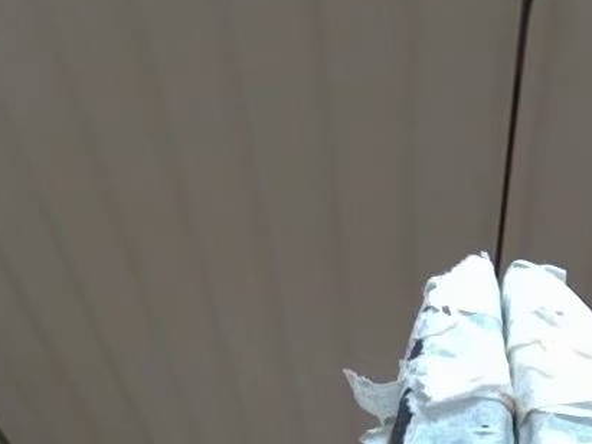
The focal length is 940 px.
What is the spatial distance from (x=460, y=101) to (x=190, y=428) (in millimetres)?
418

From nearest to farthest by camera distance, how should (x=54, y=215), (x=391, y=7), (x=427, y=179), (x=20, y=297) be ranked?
(x=391, y=7)
(x=427, y=179)
(x=54, y=215)
(x=20, y=297)

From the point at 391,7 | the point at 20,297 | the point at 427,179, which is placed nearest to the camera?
the point at 391,7

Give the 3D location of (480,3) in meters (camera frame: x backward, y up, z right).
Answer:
(-0.440, 0.098, 0.085)

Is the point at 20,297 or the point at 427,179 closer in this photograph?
the point at 427,179

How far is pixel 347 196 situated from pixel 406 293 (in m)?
0.090

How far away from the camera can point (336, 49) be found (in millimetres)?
476

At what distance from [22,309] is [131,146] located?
0.202 meters

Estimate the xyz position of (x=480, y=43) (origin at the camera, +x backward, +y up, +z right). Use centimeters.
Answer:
(-45.5, 8.3, 8.8)

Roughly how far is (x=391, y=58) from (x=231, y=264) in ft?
0.648

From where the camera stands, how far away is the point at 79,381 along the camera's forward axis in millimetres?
756

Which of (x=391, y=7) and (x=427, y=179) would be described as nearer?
(x=391, y=7)

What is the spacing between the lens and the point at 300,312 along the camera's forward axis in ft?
2.088

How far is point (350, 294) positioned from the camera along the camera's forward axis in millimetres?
613

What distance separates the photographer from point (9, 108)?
1.799ft

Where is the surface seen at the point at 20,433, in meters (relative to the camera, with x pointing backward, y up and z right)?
(-0.839, -0.186, -0.237)

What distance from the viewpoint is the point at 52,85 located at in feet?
1.737

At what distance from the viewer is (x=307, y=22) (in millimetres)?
468

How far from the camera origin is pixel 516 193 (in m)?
0.520

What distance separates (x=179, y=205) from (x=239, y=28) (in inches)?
5.46

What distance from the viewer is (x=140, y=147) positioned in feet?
1.809

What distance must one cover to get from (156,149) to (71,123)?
47 mm

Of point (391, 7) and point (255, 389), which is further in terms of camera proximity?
point (255, 389)
